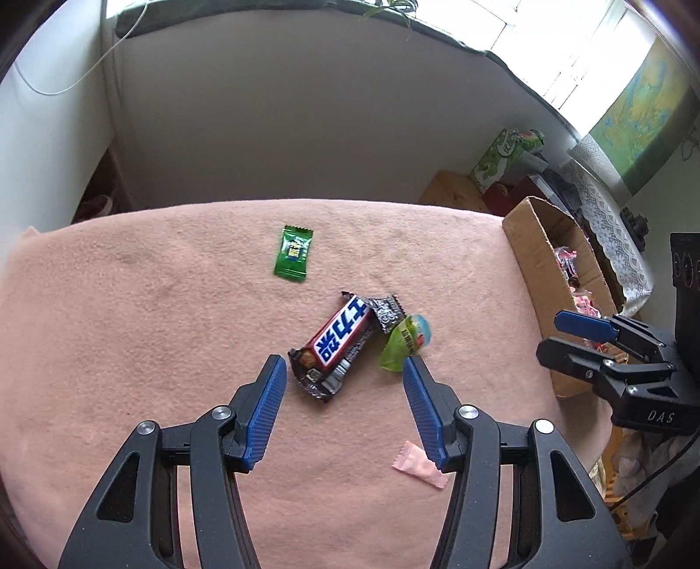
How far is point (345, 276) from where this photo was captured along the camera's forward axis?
0.218 m

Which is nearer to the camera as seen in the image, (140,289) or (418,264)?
(140,289)

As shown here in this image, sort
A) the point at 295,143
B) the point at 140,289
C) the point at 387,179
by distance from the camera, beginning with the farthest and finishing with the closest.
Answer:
the point at 387,179 → the point at 295,143 → the point at 140,289

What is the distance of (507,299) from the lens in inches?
10.47

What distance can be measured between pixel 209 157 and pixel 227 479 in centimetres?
71.2

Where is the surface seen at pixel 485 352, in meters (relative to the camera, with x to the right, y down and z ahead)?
(0.132, 0.058, 0.225)

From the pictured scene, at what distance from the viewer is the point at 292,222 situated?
0.227m

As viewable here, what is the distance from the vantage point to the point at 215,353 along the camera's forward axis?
0.163 metres

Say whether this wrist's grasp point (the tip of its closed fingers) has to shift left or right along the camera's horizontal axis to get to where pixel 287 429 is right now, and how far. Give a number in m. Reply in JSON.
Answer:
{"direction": "left", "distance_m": 0.037}

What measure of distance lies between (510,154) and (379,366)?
0.857 m

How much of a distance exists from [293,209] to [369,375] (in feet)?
0.514

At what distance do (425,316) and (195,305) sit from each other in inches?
7.26

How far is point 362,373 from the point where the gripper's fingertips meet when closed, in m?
0.063

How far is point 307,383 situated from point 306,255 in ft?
0.337

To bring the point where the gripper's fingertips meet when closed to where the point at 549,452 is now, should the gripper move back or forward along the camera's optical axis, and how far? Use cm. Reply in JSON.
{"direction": "back", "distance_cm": 8.2}

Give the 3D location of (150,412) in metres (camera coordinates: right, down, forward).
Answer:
(-0.129, 0.080, 0.130)

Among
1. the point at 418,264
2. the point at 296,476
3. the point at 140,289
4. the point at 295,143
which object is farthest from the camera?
the point at 295,143

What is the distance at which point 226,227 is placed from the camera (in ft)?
0.676

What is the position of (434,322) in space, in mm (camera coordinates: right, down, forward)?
(78, 27, 224)

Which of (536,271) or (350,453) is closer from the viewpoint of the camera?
(350,453)

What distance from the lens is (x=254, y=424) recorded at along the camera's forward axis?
0.226ft

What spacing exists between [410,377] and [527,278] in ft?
0.927

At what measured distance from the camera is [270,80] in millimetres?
425

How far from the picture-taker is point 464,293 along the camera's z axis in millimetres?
249

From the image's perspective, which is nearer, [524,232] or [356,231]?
[356,231]

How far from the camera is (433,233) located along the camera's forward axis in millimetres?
274

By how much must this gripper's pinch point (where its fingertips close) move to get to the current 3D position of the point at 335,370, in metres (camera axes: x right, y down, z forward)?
(-0.006, 0.016, 0.036)
